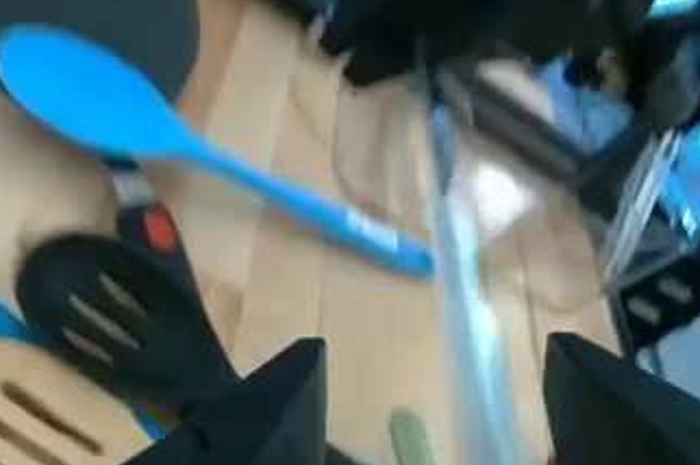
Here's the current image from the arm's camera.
Reading the image from its top edge downward, does the black long-handled utensil located at 105,292 come before the bright blue silicone spoon located at 81,90?
no

Would cropping away the right half of this picture keep the black long-handled utensil located at 105,292 in view?
yes

If the picture were flipped upside down, would the bright blue silicone spoon located at 81,90 be below the black long-handled utensil located at 105,292?
yes

